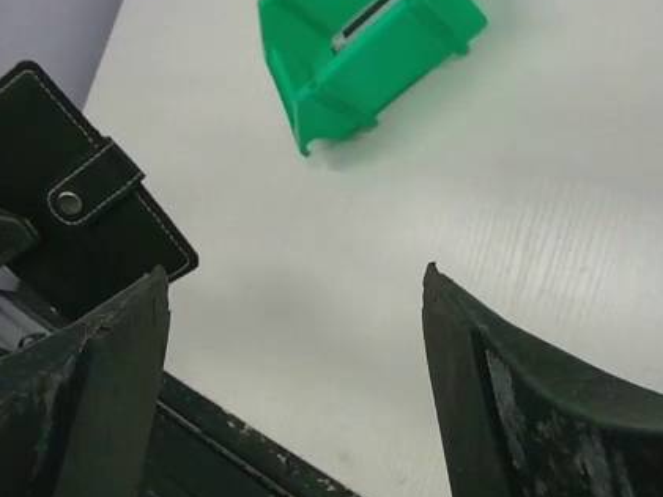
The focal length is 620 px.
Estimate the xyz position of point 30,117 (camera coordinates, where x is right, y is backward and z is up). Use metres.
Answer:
(-0.118, -0.236, 0.052)

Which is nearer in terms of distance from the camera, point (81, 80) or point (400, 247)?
point (400, 247)

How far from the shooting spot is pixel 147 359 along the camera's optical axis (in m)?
0.127

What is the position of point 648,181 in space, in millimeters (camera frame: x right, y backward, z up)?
(182, -354, 39)

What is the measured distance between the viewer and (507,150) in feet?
1.354

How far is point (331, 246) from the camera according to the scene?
49.0 centimetres

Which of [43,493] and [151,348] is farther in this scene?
[151,348]

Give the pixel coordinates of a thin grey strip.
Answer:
[375, 7]

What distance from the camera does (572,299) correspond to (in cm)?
36.8

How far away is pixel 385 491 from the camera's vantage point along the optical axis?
0.418 m

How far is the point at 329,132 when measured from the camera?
48.3cm

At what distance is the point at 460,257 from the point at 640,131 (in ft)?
0.439

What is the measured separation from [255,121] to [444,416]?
48.9 centimetres

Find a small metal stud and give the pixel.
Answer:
(66, 202)

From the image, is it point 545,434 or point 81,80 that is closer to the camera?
point 545,434

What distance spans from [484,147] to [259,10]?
8.51 inches

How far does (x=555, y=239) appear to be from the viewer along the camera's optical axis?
1.251 feet

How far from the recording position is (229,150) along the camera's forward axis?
0.593m

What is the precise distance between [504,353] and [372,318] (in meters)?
0.361
